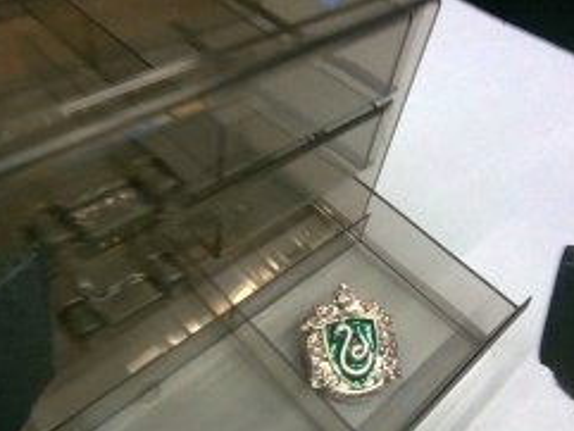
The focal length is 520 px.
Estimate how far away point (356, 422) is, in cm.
17.2
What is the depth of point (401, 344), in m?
0.193
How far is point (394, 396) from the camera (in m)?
0.180
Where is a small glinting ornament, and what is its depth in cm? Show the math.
Location: (346, 327)
Opposite edges: (342, 284), (358, 400)
Span in the image = sqrt((358 - 342)**2 + (400 - 284)**2) = 117 px
Actual span ~ 4.2 cm
Distance from the camera = focal length * actual span / span in the image = 520 * 4.2 / 117 = 18.7 cm
